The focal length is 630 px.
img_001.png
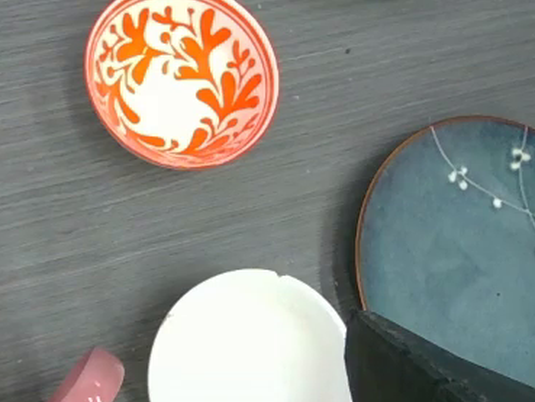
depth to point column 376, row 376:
0.130 m
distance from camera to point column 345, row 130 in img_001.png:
0.455 m
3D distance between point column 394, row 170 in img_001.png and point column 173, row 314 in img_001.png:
0.192 m
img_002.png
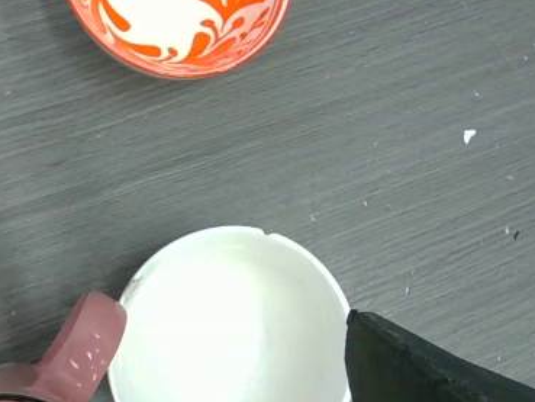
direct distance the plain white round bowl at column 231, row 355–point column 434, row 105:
0.197 m
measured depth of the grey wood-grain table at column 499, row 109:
0.420 m
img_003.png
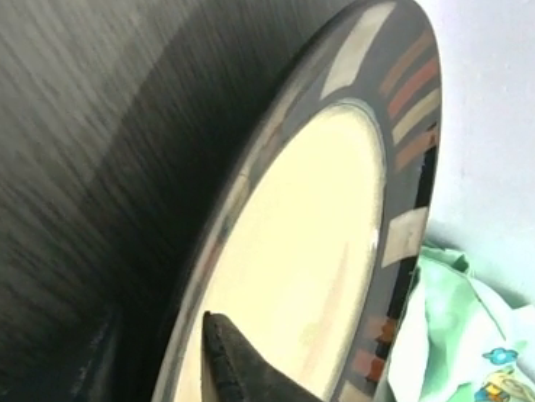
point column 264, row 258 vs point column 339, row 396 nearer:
point column 264, row 258
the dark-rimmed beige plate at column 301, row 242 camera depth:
0.218 m
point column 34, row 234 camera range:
0.115 m
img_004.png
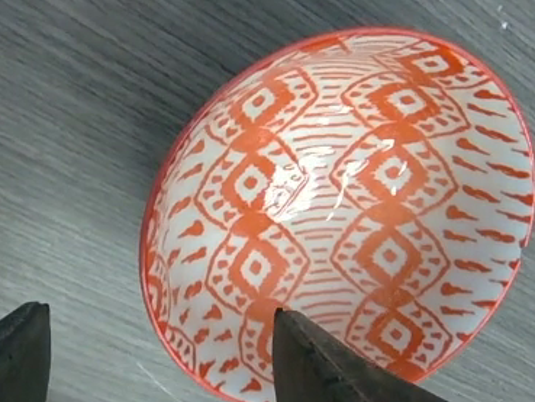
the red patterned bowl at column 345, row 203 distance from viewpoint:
0.201 m
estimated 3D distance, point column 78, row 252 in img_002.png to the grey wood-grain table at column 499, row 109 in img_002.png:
0.274 m
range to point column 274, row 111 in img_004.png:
0.181 m
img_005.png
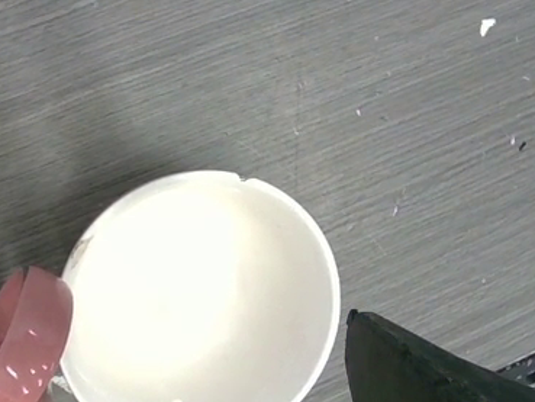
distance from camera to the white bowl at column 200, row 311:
0.299 m
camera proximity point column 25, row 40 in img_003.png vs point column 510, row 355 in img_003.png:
point column 25, row 40 in img_003.png
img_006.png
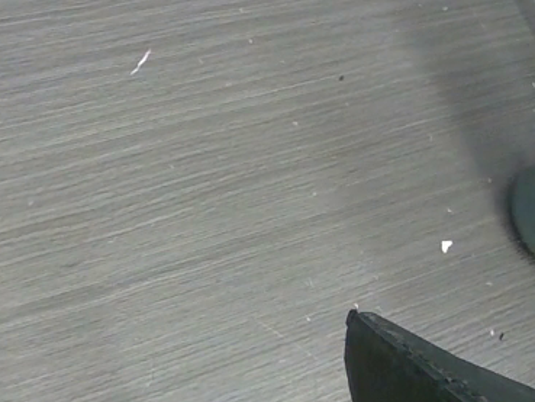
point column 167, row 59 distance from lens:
0.431 m
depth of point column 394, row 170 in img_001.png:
0.435 m
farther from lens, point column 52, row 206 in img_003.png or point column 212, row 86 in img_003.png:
point column 212, row 86 in img_003.png
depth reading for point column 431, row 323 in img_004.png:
0.201 m
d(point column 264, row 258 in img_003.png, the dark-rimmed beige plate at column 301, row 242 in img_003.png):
0.026 m
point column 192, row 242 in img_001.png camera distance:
0.398 m
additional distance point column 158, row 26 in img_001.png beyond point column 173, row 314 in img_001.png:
0.071 m
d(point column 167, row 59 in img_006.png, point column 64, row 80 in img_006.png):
0.073 m
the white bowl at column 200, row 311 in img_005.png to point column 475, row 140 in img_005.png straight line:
0.173 m
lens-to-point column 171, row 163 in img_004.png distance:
0.155 m
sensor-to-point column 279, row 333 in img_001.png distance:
0.363 m
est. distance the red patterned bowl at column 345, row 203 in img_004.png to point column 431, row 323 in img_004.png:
0.045 m
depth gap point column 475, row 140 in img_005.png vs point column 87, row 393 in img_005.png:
0.124 m
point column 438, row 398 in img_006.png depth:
0.101 m
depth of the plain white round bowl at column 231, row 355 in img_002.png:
0.331 m
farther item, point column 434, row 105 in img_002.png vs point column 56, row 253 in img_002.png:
point column 434, row 105 in img_002.png
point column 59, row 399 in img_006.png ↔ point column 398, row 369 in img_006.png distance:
0.258 m
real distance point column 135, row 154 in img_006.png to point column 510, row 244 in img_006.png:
0.266 m
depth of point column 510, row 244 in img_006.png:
0.461 m
